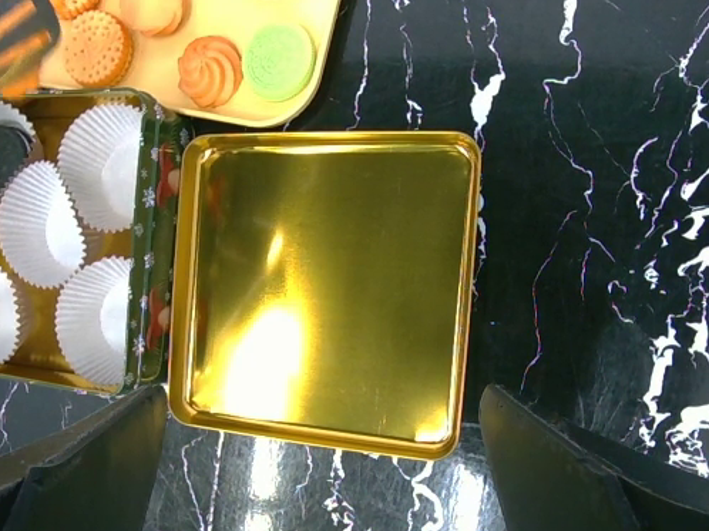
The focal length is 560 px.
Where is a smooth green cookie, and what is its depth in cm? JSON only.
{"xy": [279, 61], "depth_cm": 31.6}
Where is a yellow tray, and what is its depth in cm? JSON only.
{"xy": [323, 275], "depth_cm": 32.4}
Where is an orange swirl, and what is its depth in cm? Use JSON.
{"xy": [209, 61], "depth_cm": 32.4}
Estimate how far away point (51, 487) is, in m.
0.09
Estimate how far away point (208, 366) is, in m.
0.34
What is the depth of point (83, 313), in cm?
33.0
